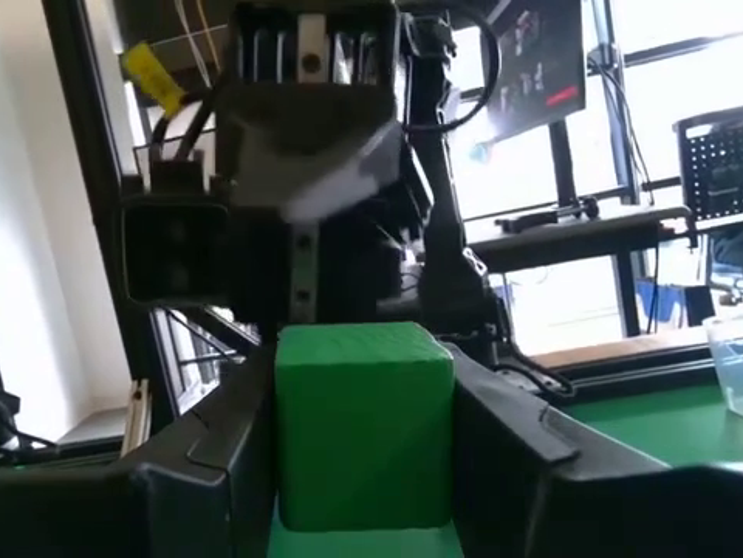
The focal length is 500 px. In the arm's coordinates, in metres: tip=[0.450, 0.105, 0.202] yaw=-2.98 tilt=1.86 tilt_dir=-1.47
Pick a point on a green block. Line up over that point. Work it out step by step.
Green block: pixel (362, 417)
Spot straight below the gripper: (360, 364)
Gap right in the picture ≈ -0.003 m
Gap up in the picture ≈ -0.023 m
Picture right, in the arm's axes = (cos(yaw), sin(yaw)) = (cos(-2.98), sin(-2.98)) = (-0.987, -0.161)
Picture up, in the arm's axes = (-sin(yaw), cos(yaw)) = (0.161, -0.987)
Move = gap right × picture right + gap up × picture up = -0.003 × (-0.987, -0.161) + (-0.023) × (0.161, -0.987) = (-0.001, 0.023) m
New position = tip + move = (0.450, 0.105) + (-0.001, 0.023) = (0.449, 0.128) m
Distance to move = √((-0.001)² + 0.023²) = 0.023 m
Already lined up (within 0.02 m)? 0.023 ≥ 0.02, so no
